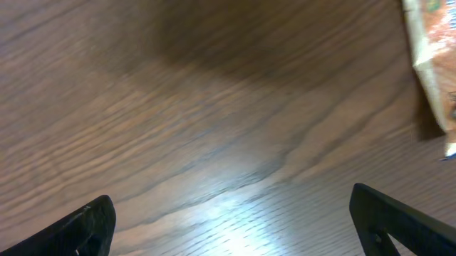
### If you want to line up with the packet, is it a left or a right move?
right

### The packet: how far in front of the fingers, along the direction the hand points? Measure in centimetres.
approximately 9.6 centimetres

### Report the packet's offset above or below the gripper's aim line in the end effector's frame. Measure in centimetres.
7.6 centimetres up

